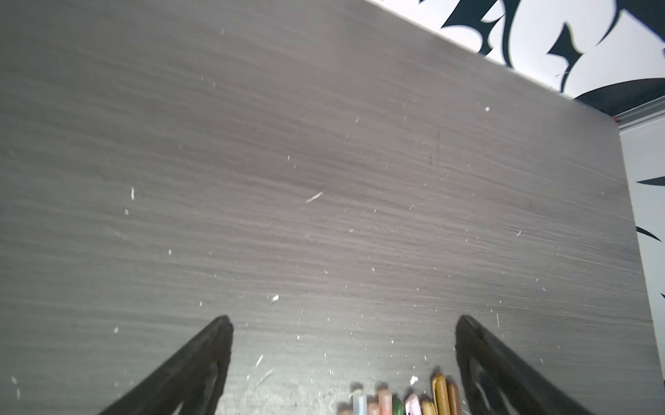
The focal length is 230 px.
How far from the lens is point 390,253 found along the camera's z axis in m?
0.30

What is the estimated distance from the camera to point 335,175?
1.001 ft

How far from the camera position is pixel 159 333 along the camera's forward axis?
217mm

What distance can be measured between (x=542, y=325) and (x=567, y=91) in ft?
1.68

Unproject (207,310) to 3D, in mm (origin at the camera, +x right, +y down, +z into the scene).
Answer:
(-131, 104, 232)

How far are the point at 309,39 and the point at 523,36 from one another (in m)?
0.43

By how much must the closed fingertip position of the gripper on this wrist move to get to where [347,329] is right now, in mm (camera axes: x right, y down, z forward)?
(11, 91, 173)

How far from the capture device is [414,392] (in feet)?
0.91

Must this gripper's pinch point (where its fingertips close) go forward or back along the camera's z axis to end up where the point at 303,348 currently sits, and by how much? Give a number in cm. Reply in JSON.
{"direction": "forward", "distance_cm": 15.6}

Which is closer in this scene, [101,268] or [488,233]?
[101,268]

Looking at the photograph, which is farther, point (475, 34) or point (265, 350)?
point (475, 34)

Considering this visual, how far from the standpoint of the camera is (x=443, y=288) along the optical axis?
1.041 ft

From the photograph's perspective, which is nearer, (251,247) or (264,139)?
(251,247)

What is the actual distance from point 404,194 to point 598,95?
0.60 m

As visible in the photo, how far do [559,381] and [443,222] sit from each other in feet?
0.92

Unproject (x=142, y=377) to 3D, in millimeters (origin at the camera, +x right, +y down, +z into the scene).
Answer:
(-175, 150, 207)

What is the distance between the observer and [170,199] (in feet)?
0.80

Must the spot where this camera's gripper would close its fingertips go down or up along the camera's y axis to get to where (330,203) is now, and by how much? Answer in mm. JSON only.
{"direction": "up", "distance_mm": 46}

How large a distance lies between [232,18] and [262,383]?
413 mm

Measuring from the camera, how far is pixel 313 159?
30.1 cm

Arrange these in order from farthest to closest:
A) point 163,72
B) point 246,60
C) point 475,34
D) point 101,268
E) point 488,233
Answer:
point 475,34, point 488,233, point 246,60, point 163,72, point 101,268

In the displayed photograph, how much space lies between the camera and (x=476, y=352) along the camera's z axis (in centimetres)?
8.1

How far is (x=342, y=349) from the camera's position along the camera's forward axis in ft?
0.86

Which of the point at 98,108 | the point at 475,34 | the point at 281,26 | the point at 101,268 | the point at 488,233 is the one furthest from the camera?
the point at 475,34

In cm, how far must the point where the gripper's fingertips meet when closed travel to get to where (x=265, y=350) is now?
18.9

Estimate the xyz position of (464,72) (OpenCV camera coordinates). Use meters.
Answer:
(0.233, -0.221, 0.430)

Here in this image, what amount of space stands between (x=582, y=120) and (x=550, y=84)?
0.10 m
